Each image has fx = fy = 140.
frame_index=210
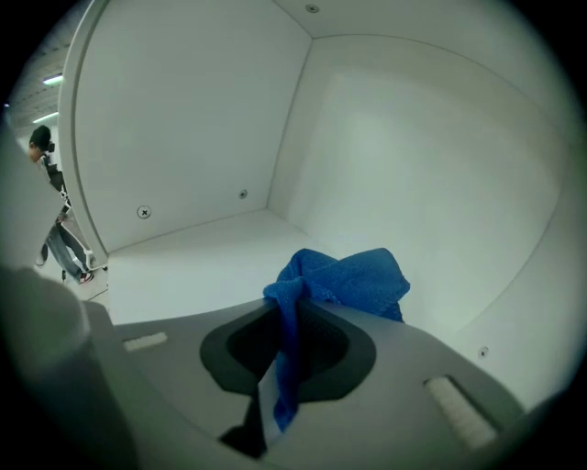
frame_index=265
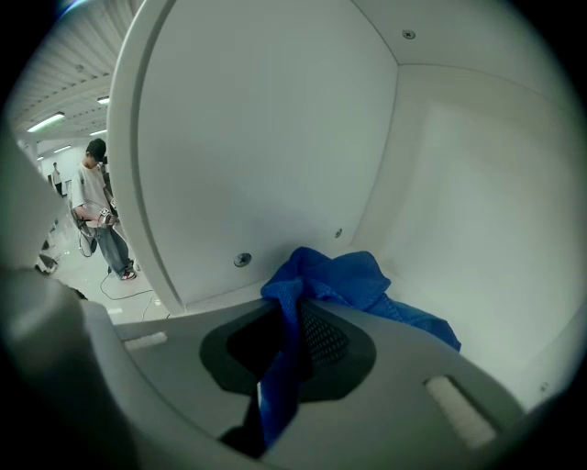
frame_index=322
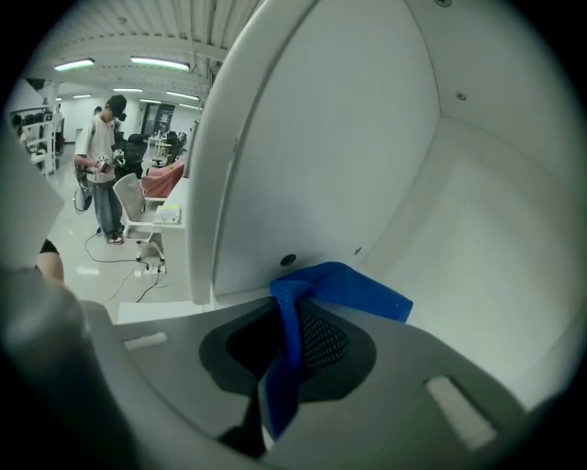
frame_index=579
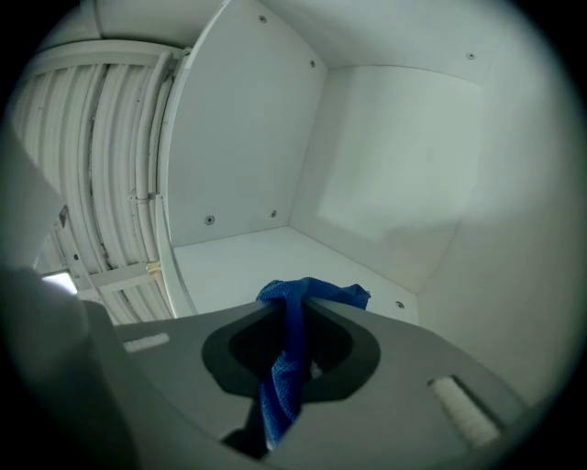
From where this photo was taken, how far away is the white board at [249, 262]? roughly 18.9 cm
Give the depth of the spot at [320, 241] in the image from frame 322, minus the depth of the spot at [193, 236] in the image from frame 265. 5.0 cm
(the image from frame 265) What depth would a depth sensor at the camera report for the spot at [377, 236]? roughly 18.8 cm
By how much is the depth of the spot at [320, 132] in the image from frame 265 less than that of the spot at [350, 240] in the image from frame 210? 7.5 cm
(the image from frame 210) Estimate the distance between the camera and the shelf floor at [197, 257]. roughly 12.6 cm
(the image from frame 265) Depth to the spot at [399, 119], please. roughly 12.5 cm
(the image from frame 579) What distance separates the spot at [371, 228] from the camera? roughly 21.9 cm
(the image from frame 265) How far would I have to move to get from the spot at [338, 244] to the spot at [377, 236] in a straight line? roughly 6.0 cm
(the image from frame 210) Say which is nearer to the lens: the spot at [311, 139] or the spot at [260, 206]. the spot at [311, 139]
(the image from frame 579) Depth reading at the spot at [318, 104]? roughly 22.0 cm
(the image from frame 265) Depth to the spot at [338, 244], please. roughly 19.9 cm
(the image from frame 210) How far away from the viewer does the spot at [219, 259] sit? roughly 13.5 cm
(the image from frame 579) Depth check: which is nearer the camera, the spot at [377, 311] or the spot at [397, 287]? the spot at [377, 311]
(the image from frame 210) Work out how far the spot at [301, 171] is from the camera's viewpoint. roughly 18.7 cm
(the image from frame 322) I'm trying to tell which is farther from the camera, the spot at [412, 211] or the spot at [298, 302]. the spot at [412, 211]
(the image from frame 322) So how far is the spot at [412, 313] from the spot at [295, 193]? roughly 25.6 cm
